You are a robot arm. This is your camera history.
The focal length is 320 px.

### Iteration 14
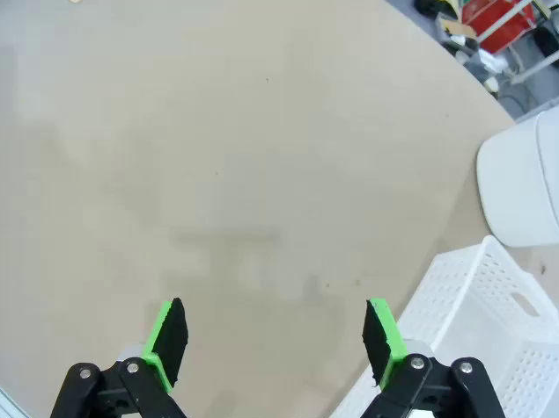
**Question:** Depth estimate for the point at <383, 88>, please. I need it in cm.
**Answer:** 29.8

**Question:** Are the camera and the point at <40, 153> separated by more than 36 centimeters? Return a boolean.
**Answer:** False

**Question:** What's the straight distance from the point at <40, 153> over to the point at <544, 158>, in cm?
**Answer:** 44.2

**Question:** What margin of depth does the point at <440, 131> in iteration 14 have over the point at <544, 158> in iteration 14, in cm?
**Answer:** 9.6


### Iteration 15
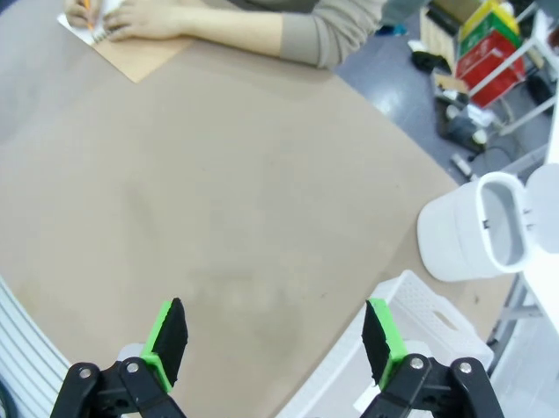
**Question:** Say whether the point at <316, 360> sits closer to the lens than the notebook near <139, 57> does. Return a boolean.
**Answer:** True


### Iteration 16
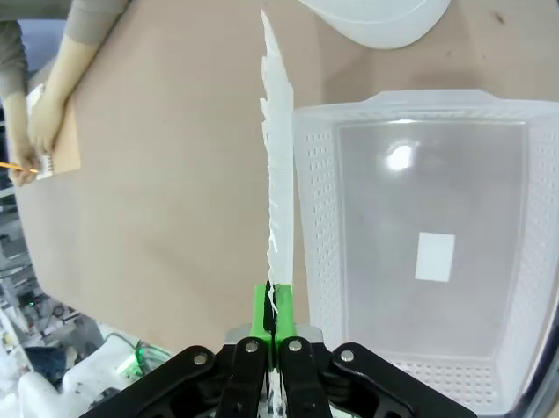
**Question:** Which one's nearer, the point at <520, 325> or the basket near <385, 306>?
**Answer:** point at <520, 325>

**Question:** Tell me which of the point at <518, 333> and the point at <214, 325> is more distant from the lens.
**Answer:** point at <214, 325>

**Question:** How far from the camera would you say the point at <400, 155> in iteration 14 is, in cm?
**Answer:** 28.8


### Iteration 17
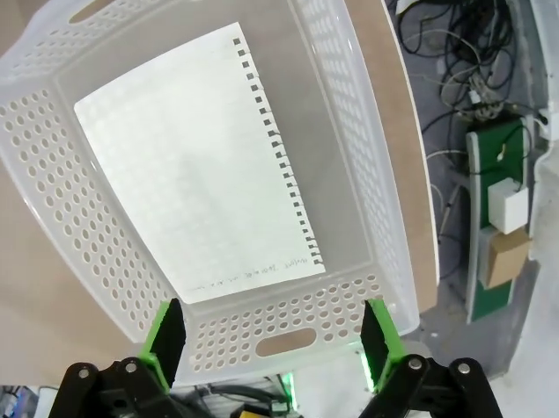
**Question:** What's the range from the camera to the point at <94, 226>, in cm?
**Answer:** 21.4

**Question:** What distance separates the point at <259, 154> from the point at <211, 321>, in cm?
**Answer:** 17.0

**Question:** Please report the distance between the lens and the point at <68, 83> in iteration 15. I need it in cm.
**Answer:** 41.3

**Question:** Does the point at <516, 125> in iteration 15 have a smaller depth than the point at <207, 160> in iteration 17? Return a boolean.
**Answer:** False

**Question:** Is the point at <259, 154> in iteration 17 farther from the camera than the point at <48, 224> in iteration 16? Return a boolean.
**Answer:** False

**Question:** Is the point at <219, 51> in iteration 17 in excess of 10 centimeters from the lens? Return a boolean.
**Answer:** True

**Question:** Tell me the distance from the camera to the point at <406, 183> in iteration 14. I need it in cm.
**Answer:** 28.4

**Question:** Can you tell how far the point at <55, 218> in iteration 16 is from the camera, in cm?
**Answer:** 61.6

